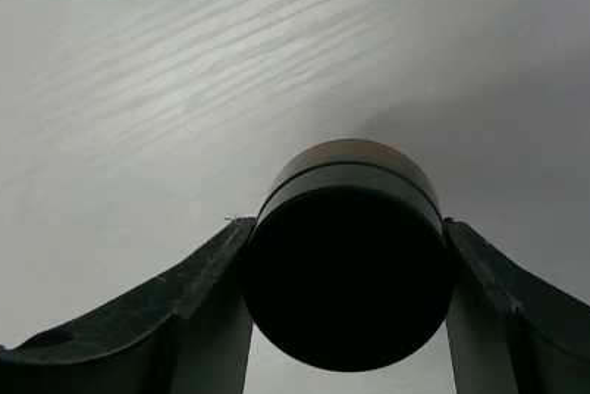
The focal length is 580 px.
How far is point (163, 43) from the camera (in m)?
0.18
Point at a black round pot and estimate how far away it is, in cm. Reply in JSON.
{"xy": [347, 272], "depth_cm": 12.3}
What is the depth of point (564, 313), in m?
0.08
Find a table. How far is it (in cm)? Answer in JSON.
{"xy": [545, 22], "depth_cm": 16.5}
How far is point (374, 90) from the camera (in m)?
0.17
